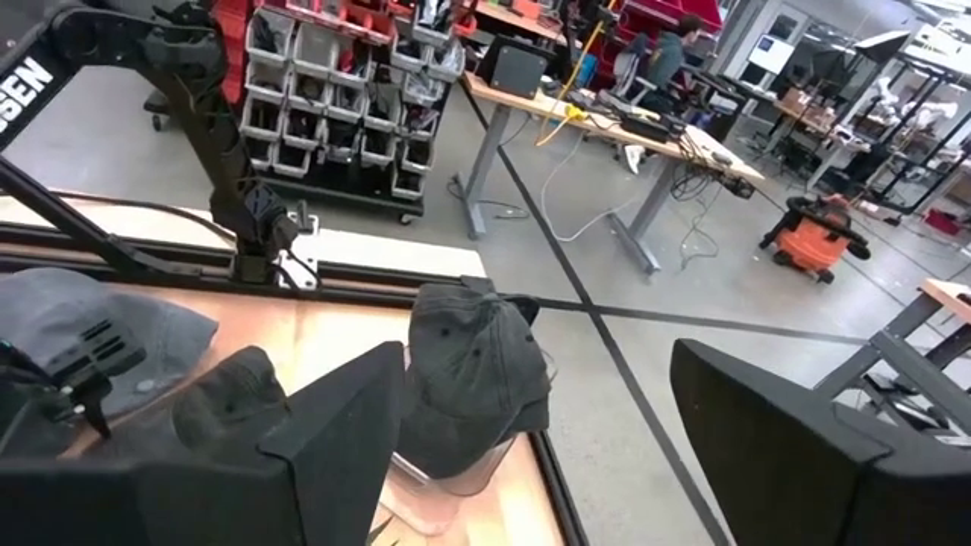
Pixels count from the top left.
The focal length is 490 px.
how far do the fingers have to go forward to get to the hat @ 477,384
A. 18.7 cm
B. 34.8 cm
B
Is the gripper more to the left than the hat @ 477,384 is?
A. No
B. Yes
A
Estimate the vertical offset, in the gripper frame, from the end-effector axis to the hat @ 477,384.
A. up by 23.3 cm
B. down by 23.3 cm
B
